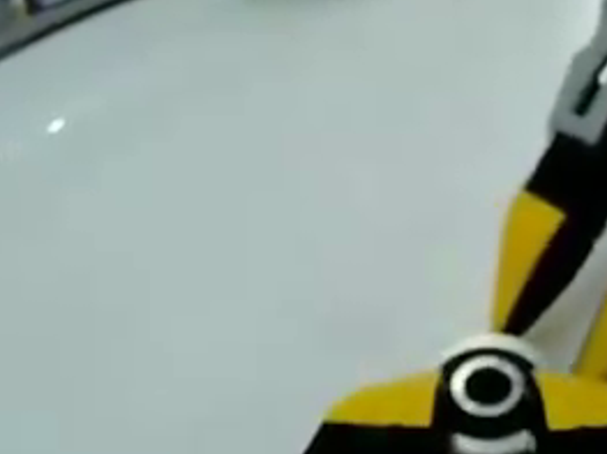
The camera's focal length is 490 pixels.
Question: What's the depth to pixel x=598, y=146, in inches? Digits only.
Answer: 4.9

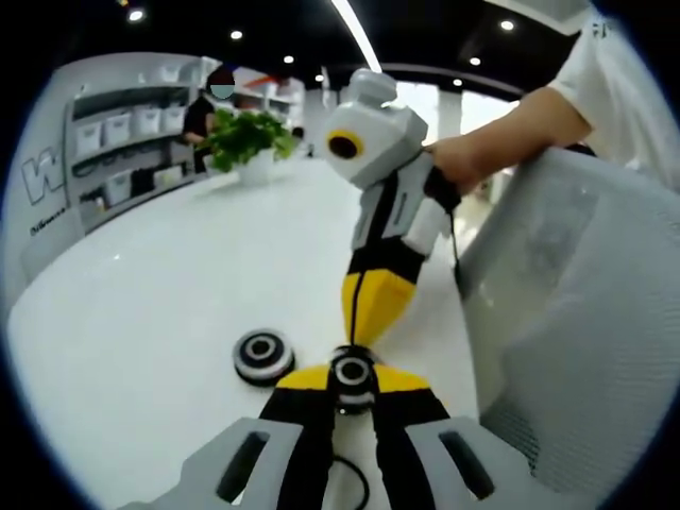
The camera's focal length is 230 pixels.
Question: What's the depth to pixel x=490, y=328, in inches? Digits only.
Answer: 7.0

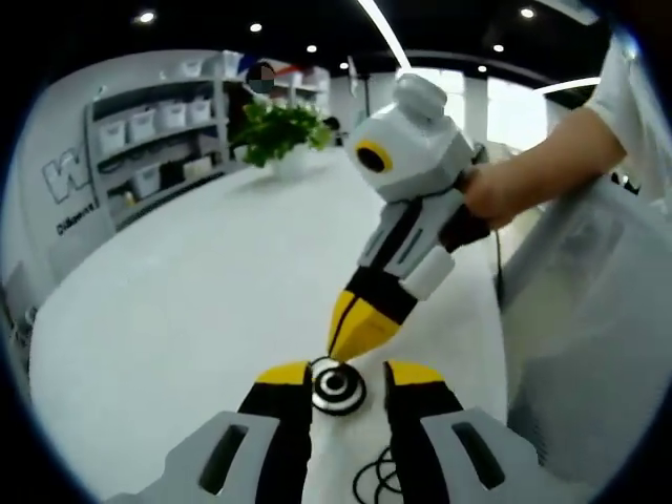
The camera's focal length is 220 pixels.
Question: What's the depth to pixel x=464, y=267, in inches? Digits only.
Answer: 10.9

